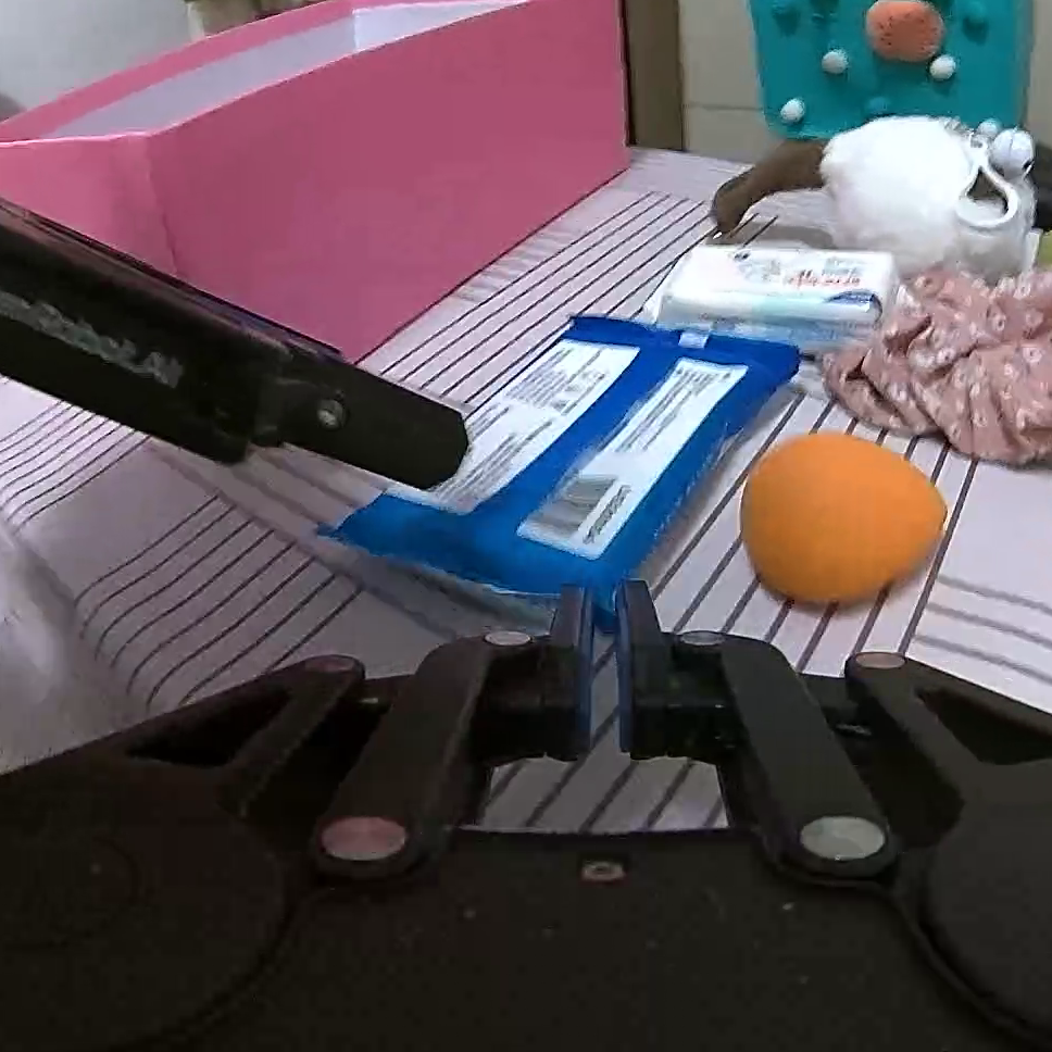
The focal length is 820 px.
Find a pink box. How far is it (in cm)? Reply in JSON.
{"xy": [332, 162], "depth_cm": 25.6}
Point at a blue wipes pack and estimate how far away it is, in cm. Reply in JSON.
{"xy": [573, 476], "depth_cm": 20.7}
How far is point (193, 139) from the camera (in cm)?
20.5
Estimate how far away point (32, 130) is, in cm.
30.8
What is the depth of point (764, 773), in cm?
6.6
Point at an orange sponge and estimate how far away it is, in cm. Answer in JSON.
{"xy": [839, 515], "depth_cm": 17.4}
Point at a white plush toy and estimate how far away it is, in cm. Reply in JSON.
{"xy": [929, 191], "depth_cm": 27.1}
